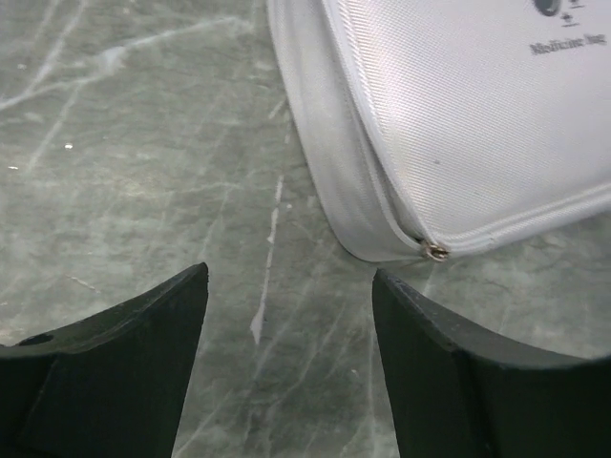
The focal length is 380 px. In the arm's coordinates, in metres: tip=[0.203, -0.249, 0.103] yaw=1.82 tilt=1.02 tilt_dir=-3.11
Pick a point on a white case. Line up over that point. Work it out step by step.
White case: at (452, 119)
Going straight down, the gripper lands at: (246, 272)
Offset right in the image ~ 0.078 m
Offset up in the image ~ 0.075 m
Image right, in the arm's axes = (cos(yaw), sin(yaw)) = (cos(1.82), sin(1.82)) = (-0.247, 0.969)
Image up, in the arm's axes = (-sin(yaw), cos(yaw)) = (-0.969, -0.247)
Move = offset right * image right + offset up * image up = 0.078 * (-0.247, 0.969) + 0.075 * (-0.969, -0.247) = (-0.092, 0.057) m
New position = tip + move = (0.203, -0.249) + (-0.092, 0.057) = (0.111, -0.192) m
Distance to move = sqrt((-0.092)**2 + 0.057**2) = 0.108 m
Lined up already (within 0.02 m)? 0.108 >= 0.02, so no
